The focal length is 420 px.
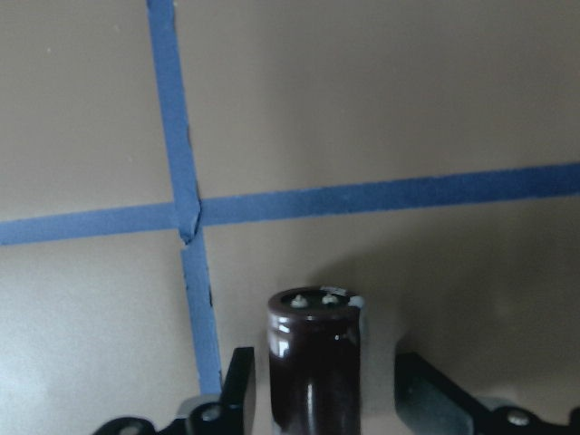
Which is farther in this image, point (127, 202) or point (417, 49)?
point (127, 202)

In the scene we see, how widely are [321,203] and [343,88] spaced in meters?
0.039

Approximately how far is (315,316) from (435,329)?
0.047m

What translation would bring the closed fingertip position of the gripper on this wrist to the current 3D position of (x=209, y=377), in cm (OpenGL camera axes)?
(-4.4, -0.3, 0.0)

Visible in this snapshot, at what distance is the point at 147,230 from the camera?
0.522 feet

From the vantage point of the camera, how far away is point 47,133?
0.535ft

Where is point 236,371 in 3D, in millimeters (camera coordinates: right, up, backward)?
(-18, -50, -135)

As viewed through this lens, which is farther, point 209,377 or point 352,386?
point 209,377

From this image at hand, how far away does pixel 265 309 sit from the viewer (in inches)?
6.00

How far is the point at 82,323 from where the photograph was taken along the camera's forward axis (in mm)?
170

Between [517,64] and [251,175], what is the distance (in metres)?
0.091

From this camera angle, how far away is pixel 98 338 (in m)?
0.169

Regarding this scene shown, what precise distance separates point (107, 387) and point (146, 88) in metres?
0.120

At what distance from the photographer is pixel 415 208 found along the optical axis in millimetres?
137

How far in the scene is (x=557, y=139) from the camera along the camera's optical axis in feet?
0.412

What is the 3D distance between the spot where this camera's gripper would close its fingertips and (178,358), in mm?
57

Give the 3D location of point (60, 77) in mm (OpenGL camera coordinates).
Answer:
(-89, 53, -159)

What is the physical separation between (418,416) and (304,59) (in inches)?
4.60

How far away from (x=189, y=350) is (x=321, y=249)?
6.5 centimetres

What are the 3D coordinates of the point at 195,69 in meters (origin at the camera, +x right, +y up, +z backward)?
(-0.035, 0.052, -0.147)

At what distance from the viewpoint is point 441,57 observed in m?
0.130

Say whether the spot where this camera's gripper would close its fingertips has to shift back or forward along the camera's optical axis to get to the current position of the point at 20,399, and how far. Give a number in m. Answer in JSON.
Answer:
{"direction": "forward", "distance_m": 0.021}

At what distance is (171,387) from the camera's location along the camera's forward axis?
0.165 meters

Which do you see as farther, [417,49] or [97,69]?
[97,69]

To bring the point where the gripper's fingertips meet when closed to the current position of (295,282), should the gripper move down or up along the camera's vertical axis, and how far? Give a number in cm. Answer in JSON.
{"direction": "up", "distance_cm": 3.5}
